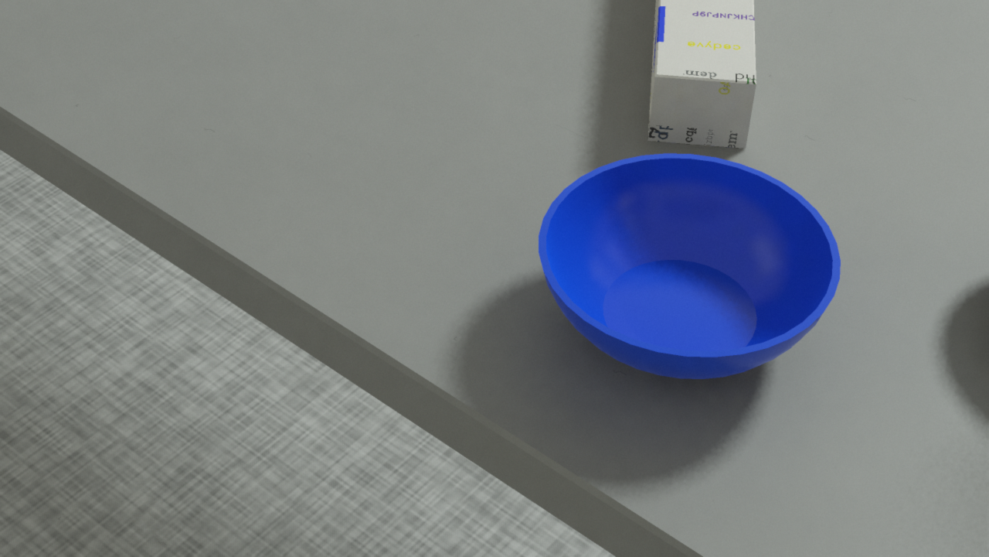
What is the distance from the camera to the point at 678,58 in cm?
67.3

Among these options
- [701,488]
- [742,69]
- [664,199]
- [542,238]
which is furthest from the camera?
[742,69]

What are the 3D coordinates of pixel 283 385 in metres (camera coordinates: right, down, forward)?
(-0.227, 0.115, 1.616)

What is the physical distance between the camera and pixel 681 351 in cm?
53.9

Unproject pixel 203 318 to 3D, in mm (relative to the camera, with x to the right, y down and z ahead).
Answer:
(-326, 45, 1688)

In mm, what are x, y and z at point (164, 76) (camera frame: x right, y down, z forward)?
(-158, -96, 720)

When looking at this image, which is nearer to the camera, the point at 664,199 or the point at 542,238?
the point at 542,238

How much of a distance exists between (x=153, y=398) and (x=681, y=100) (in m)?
1.051

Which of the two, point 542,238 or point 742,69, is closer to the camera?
point 542,238

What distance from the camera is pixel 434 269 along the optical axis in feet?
2.051

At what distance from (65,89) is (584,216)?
0.267m

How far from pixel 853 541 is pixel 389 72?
0.327 metres

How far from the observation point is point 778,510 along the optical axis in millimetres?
537

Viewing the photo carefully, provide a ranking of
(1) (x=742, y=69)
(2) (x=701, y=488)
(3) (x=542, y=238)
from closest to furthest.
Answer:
1. (2) (x=701, y=488)
2. (3) (x=542, y=238)
3. (1) (x=742, y=69)

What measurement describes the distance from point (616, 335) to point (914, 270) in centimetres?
15.8

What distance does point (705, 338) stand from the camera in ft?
1.945

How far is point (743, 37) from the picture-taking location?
68.6cm

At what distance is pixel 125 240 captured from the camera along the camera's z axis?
1780mm

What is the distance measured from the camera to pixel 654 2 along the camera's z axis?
773mm

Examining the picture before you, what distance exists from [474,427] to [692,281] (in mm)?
114

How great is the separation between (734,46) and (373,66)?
174 mm

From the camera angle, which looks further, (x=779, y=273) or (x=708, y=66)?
(x=708, y=66)

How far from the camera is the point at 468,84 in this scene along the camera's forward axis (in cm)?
71.9
